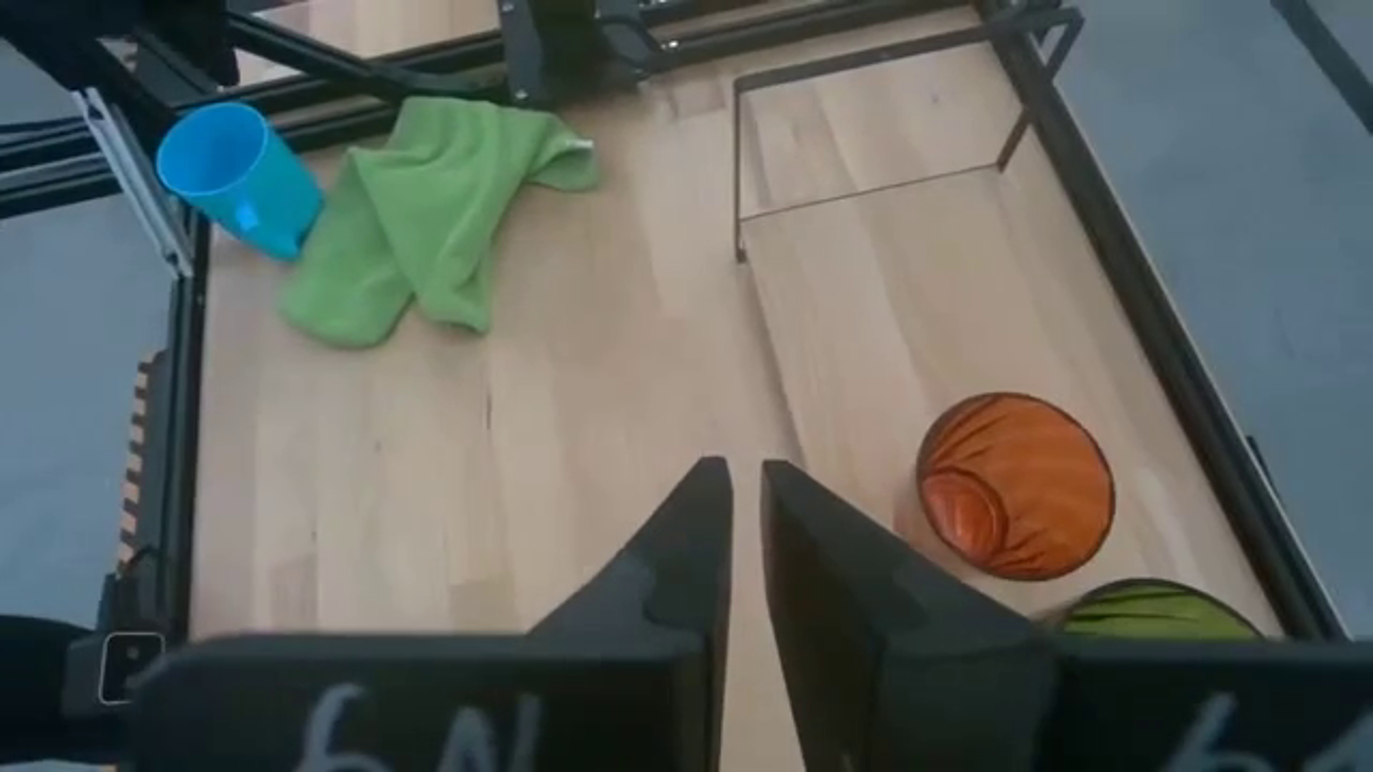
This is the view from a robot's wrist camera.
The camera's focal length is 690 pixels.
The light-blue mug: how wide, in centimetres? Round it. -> 8
